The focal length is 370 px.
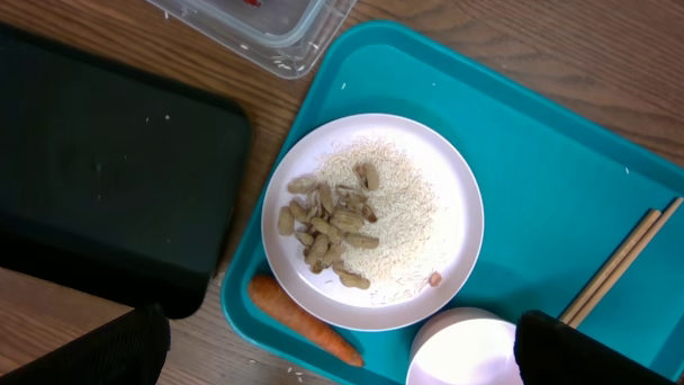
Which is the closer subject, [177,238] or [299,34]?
[299,34]

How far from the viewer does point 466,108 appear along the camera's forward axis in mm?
313

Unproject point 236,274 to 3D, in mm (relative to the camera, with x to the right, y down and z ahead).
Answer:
(-93, 72, 324)

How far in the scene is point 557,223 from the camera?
0.325m

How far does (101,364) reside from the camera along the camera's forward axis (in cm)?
7.0

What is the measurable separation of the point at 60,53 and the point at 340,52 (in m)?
0.238

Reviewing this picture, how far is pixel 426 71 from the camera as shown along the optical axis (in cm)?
30.9

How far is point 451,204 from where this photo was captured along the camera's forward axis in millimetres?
316

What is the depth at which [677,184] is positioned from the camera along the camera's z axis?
31.3 centimetres

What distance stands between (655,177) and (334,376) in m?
0.335

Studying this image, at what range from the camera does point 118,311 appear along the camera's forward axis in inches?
13.35

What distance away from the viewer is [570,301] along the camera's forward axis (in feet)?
1.095

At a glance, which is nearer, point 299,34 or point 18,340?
point 299,34

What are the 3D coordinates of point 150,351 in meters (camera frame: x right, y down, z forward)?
(-0.046, 0.038, 0.087)

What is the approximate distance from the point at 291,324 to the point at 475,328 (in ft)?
0.510

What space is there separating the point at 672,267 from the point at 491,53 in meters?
0.256

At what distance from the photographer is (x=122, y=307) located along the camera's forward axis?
33.9 cm

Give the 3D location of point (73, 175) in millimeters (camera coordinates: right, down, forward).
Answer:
(-237, -15, 321)

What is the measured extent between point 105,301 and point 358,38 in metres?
0.328

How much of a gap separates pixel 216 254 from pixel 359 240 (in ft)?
0.419
